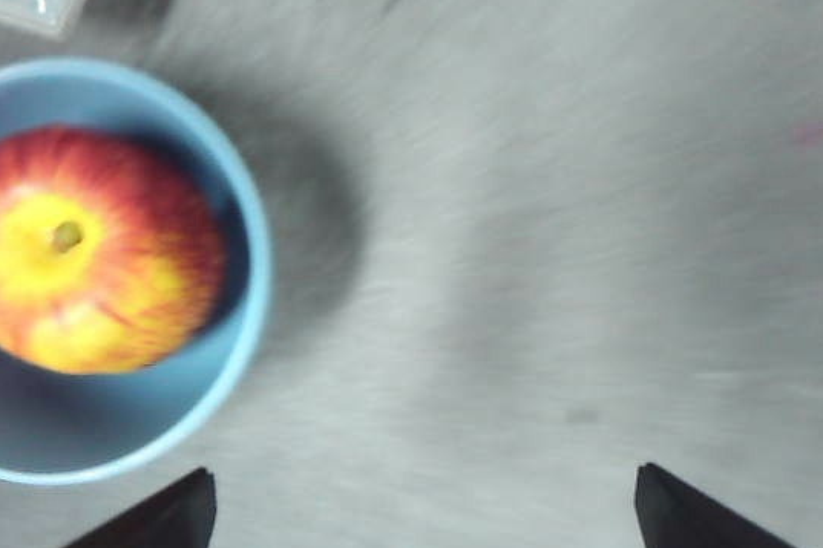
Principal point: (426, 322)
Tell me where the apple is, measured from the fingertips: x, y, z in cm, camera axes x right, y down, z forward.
(-9.3, -4.9, 6.2)

